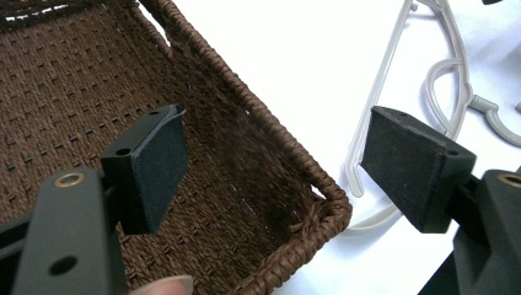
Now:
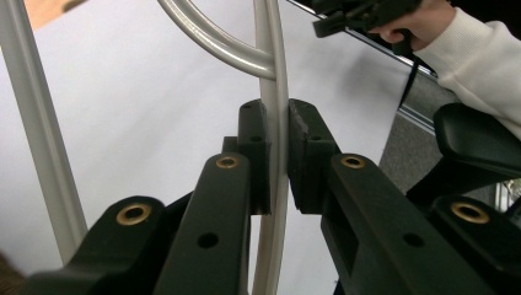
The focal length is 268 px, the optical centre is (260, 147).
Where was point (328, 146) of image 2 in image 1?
on the gripper
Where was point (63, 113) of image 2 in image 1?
out of view
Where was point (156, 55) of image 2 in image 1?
out of view
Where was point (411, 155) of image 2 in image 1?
out of view
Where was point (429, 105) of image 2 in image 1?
out of view
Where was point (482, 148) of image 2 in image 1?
out of view
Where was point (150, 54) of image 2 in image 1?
out of view
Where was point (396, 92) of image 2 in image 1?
out of view
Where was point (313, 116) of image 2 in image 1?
on the gripper
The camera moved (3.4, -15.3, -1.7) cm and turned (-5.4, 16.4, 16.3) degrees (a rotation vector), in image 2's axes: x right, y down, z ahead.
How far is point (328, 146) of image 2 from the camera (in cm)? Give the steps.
Match in image 1: it moves with the camera, so can't triangulate
Depth by eye ≈ 8.5 cm
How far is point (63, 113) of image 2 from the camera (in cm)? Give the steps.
Match in image 1: out of view, so can't triangulate
Depth by eye ≈ 31.6 cm
